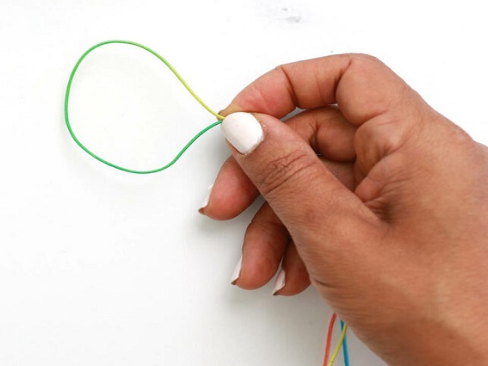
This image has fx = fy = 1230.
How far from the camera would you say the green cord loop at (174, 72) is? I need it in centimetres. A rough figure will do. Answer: 41 centimetres.
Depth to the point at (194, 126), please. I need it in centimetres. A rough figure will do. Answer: 41 centimetres.
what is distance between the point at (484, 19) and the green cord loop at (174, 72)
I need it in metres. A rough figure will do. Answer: 0.11 metres.
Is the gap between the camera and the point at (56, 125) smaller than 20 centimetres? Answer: No.
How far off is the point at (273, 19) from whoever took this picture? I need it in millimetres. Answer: 417 millimetres.
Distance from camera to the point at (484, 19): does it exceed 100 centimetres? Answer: No.
